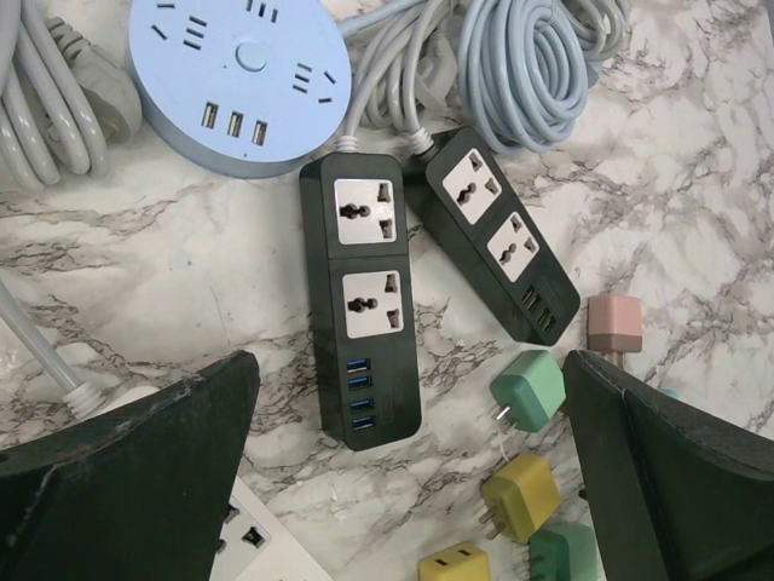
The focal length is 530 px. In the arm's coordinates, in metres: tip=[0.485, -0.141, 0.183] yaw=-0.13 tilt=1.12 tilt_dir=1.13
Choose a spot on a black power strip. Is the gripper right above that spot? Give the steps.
Black power strip: at (359, 295)
Going straight down, the gripper lands at: (258, 371)
Offset right in the picture ~ 0.041 m
Offset up in the picture ~ 0.040 m
Picture right, in the arm's axes = (cos(yaw), sin(yaw)) = (cos(-0.13), sin(-0.13)) = (0.992, -0.130)
Picture up, in the arm's axes = (-sin(yaw), cos(yaw)) = (0.130, 0.992)
Move = offset right * picture right + offset up * picture up = 0.041 * (0.992, -0.130) + 0.040 * (0.130, 0.992) = (0.046, 0.034) m
Target = tip + move = (0.485, -0.141) + (0.046, 0.034) = (0.531, -0.107) m
Distance to move = sqrt(0.046**2 + 0.034**2) = 0.057 m
Lined up (within 0.02 m)? 0.057 >= 0.02, so no
